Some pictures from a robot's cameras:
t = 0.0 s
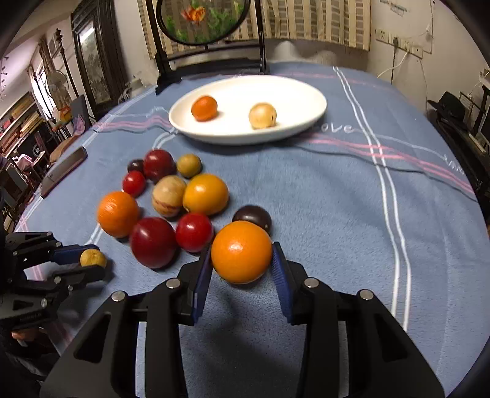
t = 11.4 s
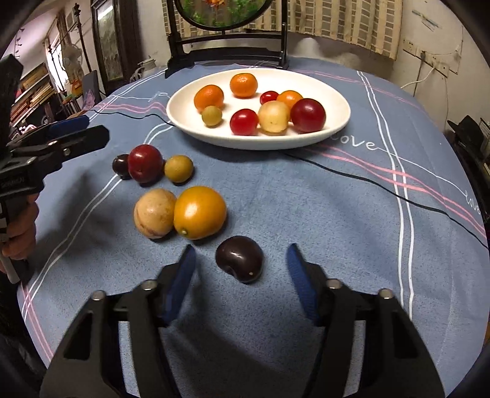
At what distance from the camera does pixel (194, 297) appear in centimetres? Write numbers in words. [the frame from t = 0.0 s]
Seven centimetres.
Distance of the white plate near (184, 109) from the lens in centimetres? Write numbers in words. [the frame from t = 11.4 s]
Twenty-four centimetres.
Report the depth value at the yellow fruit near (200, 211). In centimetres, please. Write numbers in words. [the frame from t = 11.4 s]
Twelve centimetres.
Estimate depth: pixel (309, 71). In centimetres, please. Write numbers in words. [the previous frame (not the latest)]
Forty-three centimetres.
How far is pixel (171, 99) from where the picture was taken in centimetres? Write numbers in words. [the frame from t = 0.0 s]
Forty-one centimetres.
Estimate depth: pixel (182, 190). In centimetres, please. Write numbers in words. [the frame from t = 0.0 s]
Sixteen centimetres.
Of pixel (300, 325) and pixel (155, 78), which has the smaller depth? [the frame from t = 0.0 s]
Pixel (300, 325).
